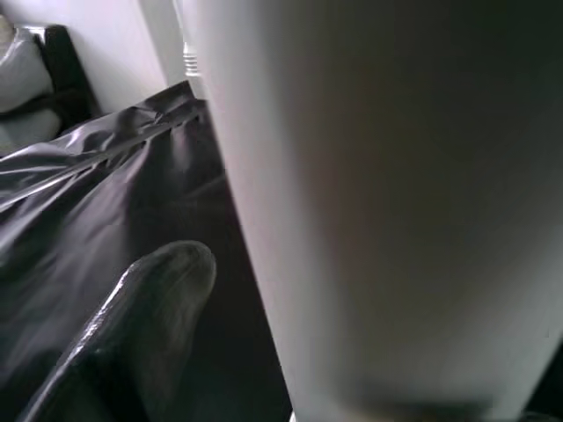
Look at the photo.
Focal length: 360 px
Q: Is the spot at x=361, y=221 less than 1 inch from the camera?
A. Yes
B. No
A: B
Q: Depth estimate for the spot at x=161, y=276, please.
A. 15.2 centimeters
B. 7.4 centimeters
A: B
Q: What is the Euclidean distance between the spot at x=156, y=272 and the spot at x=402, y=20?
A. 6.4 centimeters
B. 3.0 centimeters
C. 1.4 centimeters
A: A
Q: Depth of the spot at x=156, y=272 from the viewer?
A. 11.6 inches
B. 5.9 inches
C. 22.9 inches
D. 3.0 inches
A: D
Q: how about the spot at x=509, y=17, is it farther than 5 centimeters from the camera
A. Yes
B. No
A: B
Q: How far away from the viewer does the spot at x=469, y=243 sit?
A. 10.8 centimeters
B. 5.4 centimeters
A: B
